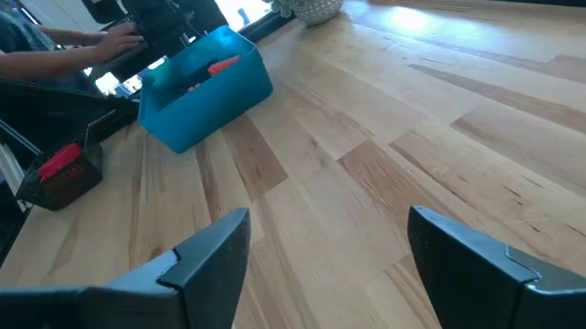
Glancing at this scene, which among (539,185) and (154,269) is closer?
(154,269)

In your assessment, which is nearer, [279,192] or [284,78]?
[279,192]

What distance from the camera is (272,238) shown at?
27.4 cm

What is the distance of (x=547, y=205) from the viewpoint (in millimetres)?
193

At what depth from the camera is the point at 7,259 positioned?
1.537 ft

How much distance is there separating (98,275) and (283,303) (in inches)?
9.11

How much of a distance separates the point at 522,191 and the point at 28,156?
796 millimetres

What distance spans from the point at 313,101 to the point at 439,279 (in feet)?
1.110

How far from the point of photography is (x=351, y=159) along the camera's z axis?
0.300 metres

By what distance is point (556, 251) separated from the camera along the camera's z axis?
174mm

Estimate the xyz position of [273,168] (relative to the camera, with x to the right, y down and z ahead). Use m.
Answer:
(-0.021, 0.005, 0.342)

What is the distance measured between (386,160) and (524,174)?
101 mm

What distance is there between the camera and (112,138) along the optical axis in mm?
656

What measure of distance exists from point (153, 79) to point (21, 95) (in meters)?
0.238

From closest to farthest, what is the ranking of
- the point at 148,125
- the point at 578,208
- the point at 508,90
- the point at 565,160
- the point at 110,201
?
the point at 578,208 < the point at 565,160 < the point at 508,90 < the point at 148,125 < the point at 110,201

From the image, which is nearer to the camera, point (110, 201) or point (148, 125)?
point (148, 125)

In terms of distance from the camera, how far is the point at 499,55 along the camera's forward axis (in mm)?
312

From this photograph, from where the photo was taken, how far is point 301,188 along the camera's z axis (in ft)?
0.989

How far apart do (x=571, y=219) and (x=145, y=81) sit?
0.620m

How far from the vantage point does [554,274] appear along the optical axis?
0.060 m

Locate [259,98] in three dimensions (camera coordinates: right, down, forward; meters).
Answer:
(-0.048, -0.095, 0.465)

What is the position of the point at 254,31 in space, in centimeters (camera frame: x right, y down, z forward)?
(-8.3, -28.7, 69.8)

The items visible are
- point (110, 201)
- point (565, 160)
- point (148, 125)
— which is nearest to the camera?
point (565, 160)
